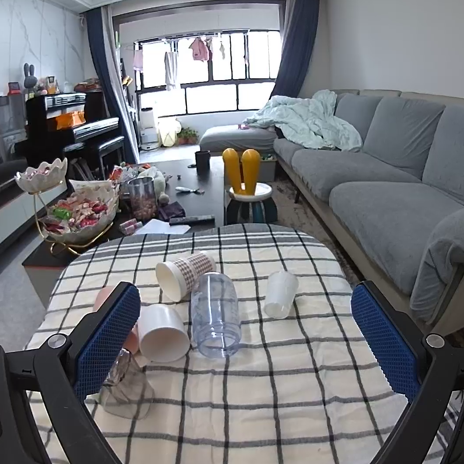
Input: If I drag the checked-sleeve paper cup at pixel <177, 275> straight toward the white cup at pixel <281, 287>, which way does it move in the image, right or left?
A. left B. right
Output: B
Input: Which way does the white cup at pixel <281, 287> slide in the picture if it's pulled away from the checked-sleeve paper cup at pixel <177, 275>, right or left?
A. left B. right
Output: B
